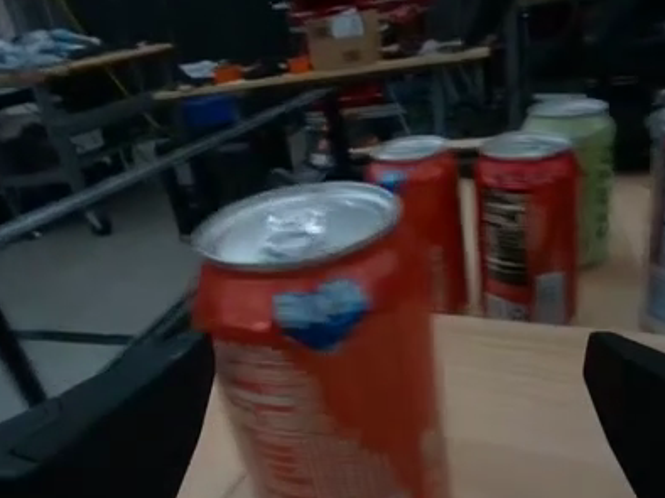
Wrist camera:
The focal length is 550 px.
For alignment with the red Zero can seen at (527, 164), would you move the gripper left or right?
That's right.

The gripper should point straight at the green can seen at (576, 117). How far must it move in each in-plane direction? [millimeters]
Jog 144 mm right and 21 mm up.

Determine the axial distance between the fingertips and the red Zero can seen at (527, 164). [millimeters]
Close to 219 mm.

